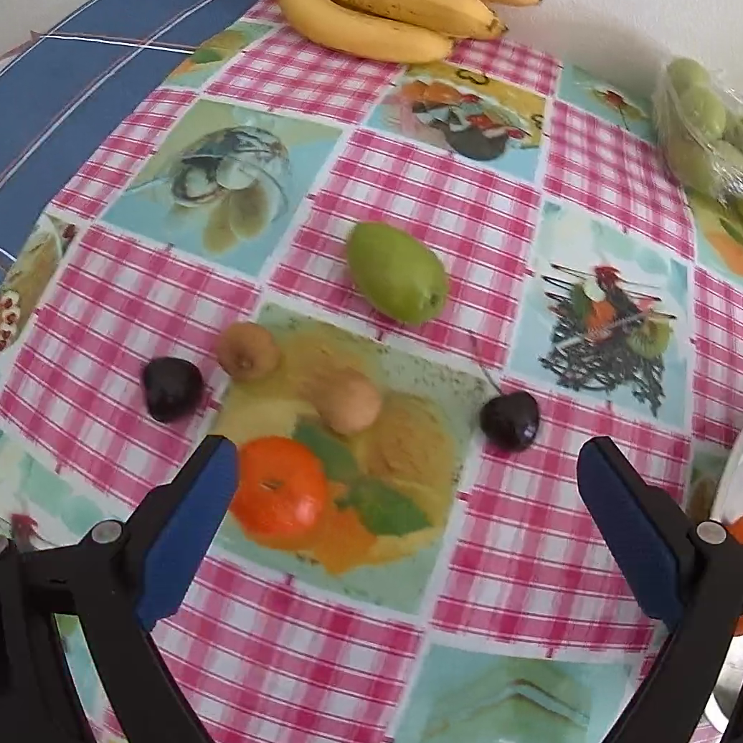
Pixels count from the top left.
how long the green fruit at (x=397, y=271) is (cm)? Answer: Looks like 5.4 centimetres.
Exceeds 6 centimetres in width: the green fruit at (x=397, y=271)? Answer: No
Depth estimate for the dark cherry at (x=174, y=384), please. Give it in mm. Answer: Somewhere near 167 millimetres.
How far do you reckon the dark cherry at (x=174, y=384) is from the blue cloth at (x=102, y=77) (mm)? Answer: Close to 309 millimetres.
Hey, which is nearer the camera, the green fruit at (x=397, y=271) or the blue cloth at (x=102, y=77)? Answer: The green fruit is closer to the camera.
